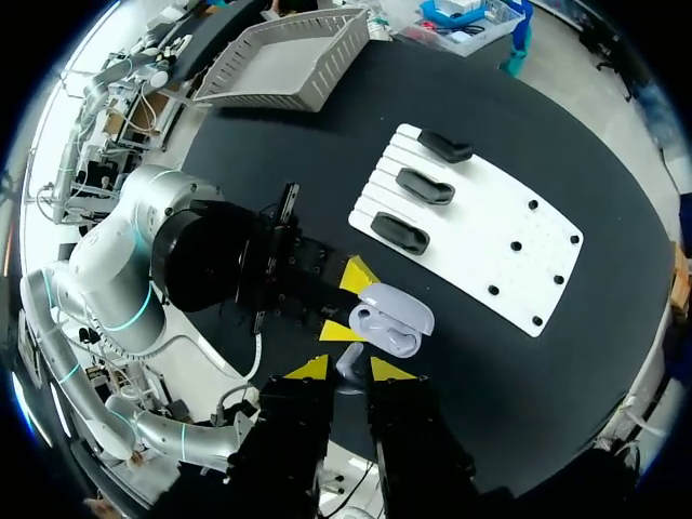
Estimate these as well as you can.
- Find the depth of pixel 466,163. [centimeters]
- ~23.4 centimeters
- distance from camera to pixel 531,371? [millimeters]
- ~225 millimeters
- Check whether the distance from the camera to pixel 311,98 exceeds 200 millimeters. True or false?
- true
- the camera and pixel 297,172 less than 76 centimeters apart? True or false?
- true
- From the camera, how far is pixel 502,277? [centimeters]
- ~23.2 centimeters
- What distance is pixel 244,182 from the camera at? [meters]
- ~0.352 meters
